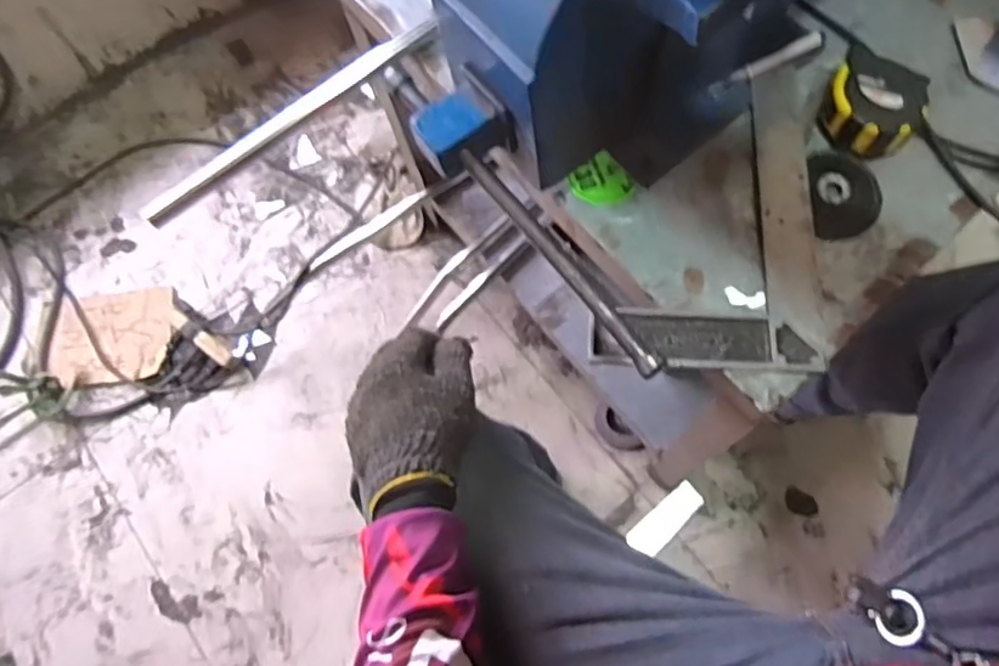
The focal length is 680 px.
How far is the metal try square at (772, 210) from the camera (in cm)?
58.9
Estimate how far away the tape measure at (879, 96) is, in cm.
61.3
